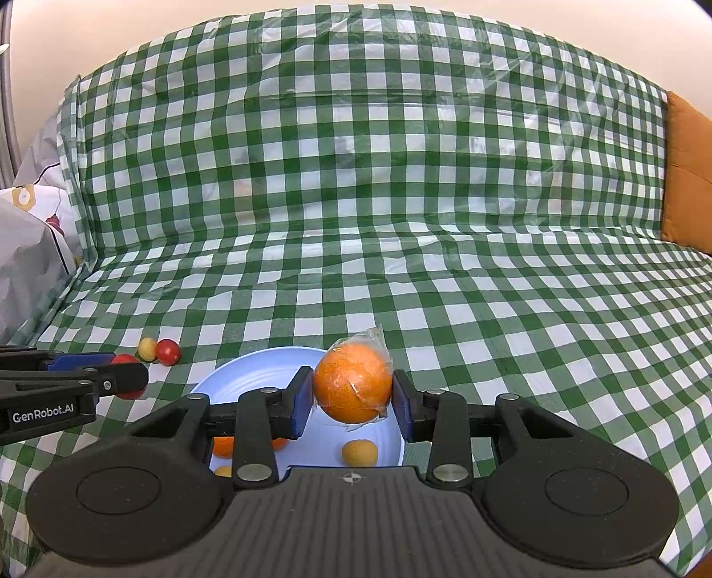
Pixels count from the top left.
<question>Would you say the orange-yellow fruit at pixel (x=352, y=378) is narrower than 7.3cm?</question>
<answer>yes</answer>
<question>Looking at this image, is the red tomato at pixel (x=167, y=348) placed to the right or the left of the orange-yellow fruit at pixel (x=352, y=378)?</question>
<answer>left</answer>
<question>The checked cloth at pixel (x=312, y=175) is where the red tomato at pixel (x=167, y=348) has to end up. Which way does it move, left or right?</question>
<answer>right</answer>
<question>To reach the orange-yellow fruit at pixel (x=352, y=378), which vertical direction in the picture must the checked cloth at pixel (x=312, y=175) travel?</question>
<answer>down</answer>
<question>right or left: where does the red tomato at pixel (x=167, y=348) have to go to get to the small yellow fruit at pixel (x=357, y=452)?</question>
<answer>right</answer>
